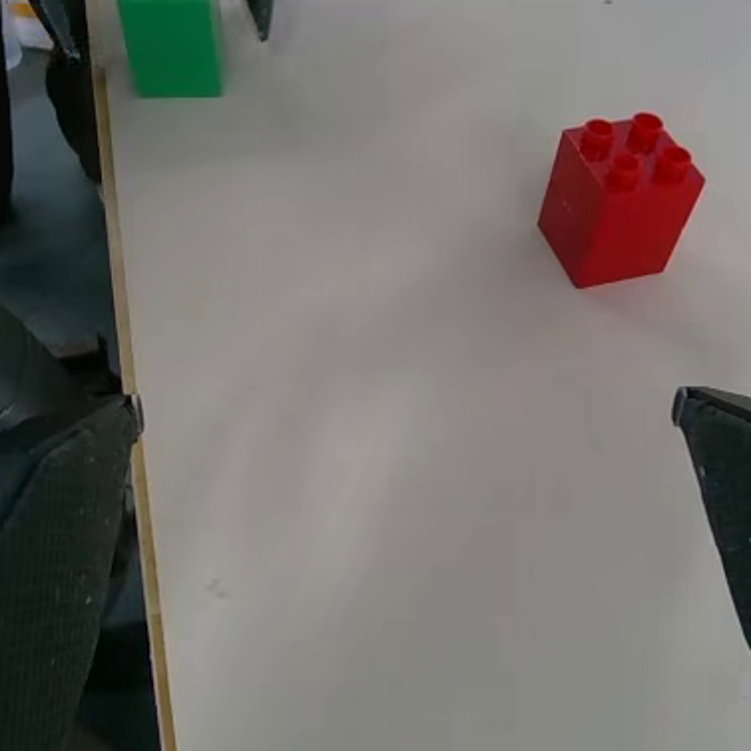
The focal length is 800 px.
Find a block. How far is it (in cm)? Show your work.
Position in the image: (624, 186)
Edges: (598, 283), (645, 114)
Span in pixels = √((645 − 598)² + (283 − 114)²) = 175 px
Real span ≈ 5.0 cm
Depth = focal length × real span / span in pixels = 800 × 5.0 / 175 = 22.9 cm
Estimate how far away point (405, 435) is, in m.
0.20
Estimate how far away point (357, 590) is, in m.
0.18
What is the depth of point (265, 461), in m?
0.20
